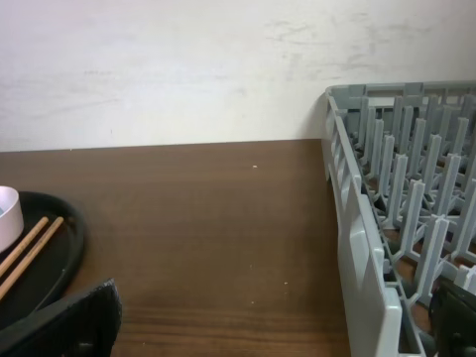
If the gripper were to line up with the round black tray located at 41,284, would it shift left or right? Left
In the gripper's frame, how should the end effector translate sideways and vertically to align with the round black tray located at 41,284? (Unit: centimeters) Left by 23.8 cm, then down by 16.5 cm
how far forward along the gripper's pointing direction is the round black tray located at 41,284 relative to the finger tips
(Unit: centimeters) 17.9 cm
